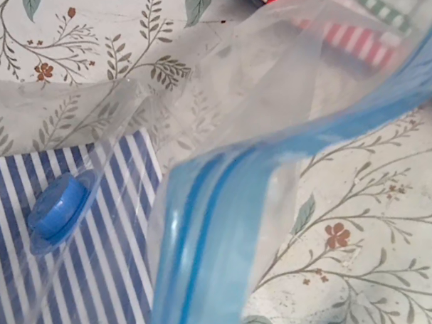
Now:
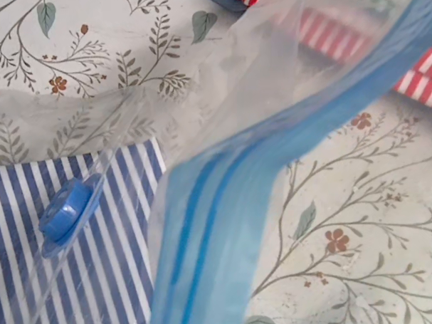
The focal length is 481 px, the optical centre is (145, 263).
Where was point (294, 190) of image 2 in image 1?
[292, 182]
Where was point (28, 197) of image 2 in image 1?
[12, 191]
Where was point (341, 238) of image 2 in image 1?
[342, 233]
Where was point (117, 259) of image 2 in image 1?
[111, 258]
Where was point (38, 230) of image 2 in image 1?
[23, 226]
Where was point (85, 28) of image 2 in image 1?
[72, 12]
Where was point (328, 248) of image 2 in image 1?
[328, 244]
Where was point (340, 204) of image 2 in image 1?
[341, 197]
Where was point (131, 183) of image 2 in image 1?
[124, 177]
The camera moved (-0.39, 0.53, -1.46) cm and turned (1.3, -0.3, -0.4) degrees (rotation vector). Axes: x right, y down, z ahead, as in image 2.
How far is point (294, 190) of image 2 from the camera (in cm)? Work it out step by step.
Same point in image 1: (292, 182)
Lens distortion: small, but non-square pixels can throw off triangulation
Depth by eye ~ 31.5 cm
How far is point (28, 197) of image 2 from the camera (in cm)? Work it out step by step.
Same point in image 1: (12, 191)
Lens distortion: small
With the camera's turn undone = (12, 191) rotated by (-1.3, 0.3, 0.4) degrees = (16, 201)
Disparity in x = 16 - 28 = -12 px
Pixels from centre = 16 - 145 = -129 px
Depth = (focal length * move right - pixels from centre * move ahead) / disparity = (481 * (-0.39) - (-129) * (-1.46)) / (-12) = (-187.59 - 188.34) / (-12) = -375.93 / (-12) = 31.3 cm
